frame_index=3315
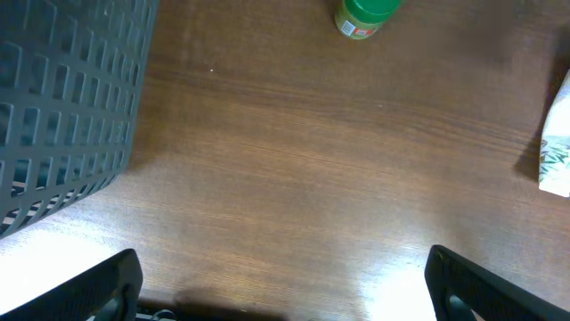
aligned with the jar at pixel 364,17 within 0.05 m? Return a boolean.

False

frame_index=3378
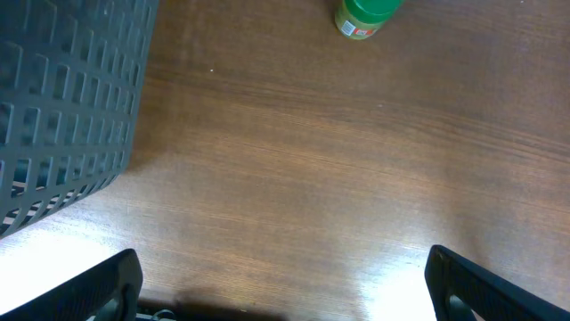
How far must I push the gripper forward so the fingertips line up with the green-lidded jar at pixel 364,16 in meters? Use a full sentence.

Only counting the approach direction, the green-lidded jar at pixel 364,16 is forward of the fingertip plane by 0.317 m.

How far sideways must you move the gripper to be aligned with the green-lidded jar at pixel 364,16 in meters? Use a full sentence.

The side offset from the fingertips to the green-lidded jar at pixel 364,16 works out to 0.094 m right.

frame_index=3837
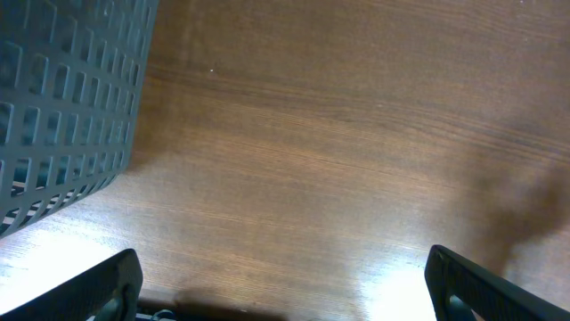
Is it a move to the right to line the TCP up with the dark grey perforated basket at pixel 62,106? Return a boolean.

False

